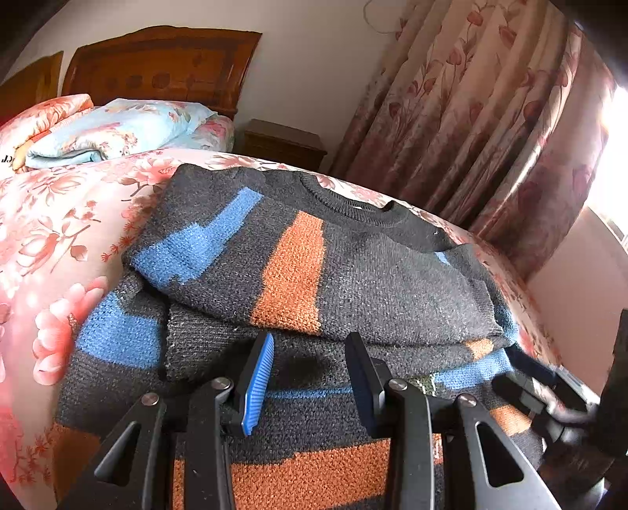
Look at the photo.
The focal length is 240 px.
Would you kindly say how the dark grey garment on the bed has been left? It is folded and lying on the bed.
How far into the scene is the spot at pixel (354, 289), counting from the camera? 167 millimeters.
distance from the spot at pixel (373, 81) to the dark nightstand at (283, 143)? 706 millimeters.
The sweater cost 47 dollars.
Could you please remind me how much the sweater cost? 47 dollars
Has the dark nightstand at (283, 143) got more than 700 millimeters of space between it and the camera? Yes.
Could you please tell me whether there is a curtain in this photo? Yes, there is a patterned curtain on the right.
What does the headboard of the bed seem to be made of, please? Dark brown wood
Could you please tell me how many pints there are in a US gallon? 8 pints
